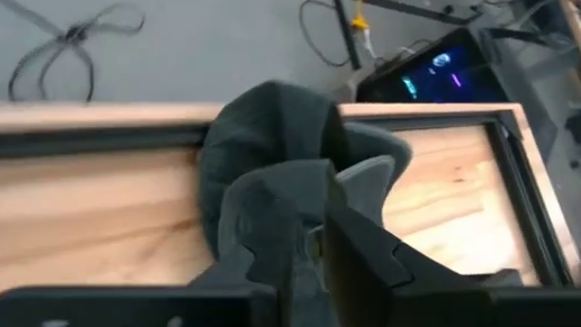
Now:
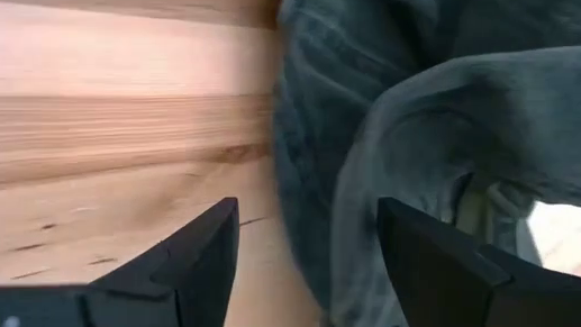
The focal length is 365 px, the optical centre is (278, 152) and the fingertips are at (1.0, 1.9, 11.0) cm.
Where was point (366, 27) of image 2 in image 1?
[237, 160]
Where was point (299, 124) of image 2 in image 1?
[209, 208]
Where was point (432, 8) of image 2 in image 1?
[269, 145]
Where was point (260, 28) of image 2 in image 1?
[188, 167]
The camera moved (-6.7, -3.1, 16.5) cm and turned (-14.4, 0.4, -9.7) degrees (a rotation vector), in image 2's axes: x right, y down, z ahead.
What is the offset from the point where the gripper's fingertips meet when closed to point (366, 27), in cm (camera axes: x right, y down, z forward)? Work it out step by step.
Match in image 1: (237, 160)
Lens distortion: small
With the camera's turn undone = (237, 160) rotated by (14.4, -0.4, 9.7) degrees = (240, 60)
Disparity in x = 240 - 366 = -126 px
Pixels from centre = 240 - 278 = -38 px
Depth = (focal length * move right - pixels from centre * move ahead) / disparity = (365 * (-6.7) - (-38) * 16.5) / (-126) = (-2445.5 - (-627)) / (-126) = -1818.5 / (-126) = 14.4 cm
Right of the camera = (x - centre x) * depth / focal length = (366 - 278) * 14.4 / 365 = 3.5 cm
Down from the camera = (y - centre y) * depth / focal length = (27 - 152) * 14.4 / 365 = -4.9 cm
Offset = (right, down, depth) - fingertips = (3.5, -4.9, 14.4) - (1.0, 1.9, 11.0) = (2.5, -6.8, 3.4) cm
Would closing now pinch that exact spot? no
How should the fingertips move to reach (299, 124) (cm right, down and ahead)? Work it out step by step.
Match in image 1: (209, 208)
Lens distortion: small
With the camera's turn undone = (209, 208) rotated by (14.4, -0.4, 9.7) degrees = (206, 104)
Disparity in x = 206 - 299 = -93 px
Pixels from centre = 206 - 278 = -72 px
Depth = (focal length * move right - pixels from centre * move ahead) / disparity = (365 * (-6.7) - (-72) * 16.5) / (-93) = (-2445.5 - (-1188)) / (-93) = -1257.5 / (-93) = 13.5 cm
Right of the camera = (x - centre x) * depth / focal length = (299 - 278) * 13.5 / 365 = 0.8 cm
Down from the camera = (y - centre y) * depth / focal length = (124 - 152) * 13.5 / 365 = -1.0 cm
Offset = (right, down, depth) - fingertips = (0.8, -1.0, 13.5) - (1.0, 1.9, 11.0) = (-0.2, -2.9, 2.5) cm
Would closing now pinch that exact spot? no
